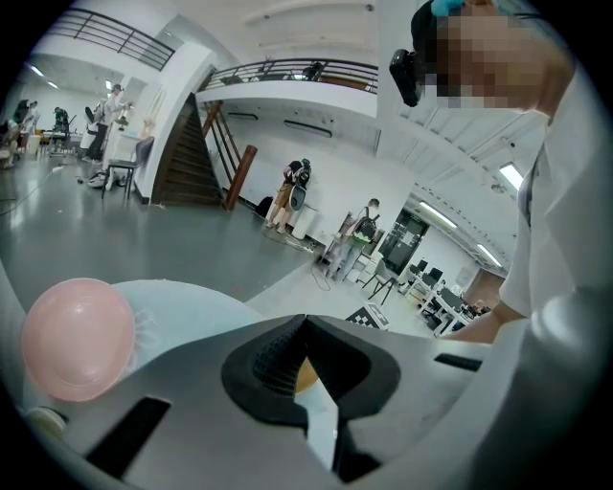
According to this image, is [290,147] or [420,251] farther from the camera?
[420,251]

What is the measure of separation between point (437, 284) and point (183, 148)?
260.85 inches

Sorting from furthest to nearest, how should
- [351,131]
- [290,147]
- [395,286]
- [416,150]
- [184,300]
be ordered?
[395,286] → [290,147] → [351,131] → [416,150] → [184,300]

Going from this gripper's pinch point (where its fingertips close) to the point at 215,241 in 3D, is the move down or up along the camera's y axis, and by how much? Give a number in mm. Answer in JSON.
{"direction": "up", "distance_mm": 82}

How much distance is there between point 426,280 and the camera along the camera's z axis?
11.084 feet

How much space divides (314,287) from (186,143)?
12.668 feet

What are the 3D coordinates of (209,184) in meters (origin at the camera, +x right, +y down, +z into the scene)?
(-1.936, -1.221, 2.508)

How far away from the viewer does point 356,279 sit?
3.275 metres

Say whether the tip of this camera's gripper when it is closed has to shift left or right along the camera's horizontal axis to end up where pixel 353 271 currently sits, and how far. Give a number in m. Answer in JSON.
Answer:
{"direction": "right", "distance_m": 1.041}

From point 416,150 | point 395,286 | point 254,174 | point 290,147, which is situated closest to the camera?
point 416,150

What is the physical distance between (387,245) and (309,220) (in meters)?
3.873

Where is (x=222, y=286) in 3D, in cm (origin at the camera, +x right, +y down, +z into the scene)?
(-60.8, 31.5, 96.8)

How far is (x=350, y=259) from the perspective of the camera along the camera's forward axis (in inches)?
108.97

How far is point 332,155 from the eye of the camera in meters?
3.131

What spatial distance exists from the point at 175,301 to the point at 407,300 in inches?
209.83

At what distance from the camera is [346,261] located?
2.814m

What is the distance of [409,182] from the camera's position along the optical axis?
8.833ft

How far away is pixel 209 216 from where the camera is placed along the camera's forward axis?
1.970 metres

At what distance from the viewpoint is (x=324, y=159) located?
3.212 metres

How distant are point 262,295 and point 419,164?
365.0cm

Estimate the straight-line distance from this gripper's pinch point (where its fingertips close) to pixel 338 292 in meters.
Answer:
2.523

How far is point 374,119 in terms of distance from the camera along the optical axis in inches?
64.57

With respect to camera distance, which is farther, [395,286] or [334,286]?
[395,286]

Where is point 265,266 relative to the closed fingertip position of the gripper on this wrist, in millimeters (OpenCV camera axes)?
(-429, 189, 1416)

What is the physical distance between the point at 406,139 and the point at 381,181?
1.056 meters

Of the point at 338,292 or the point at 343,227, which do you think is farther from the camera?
the point at 343,227

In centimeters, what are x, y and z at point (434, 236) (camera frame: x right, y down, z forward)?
(499.1, -28.4, 449.1)
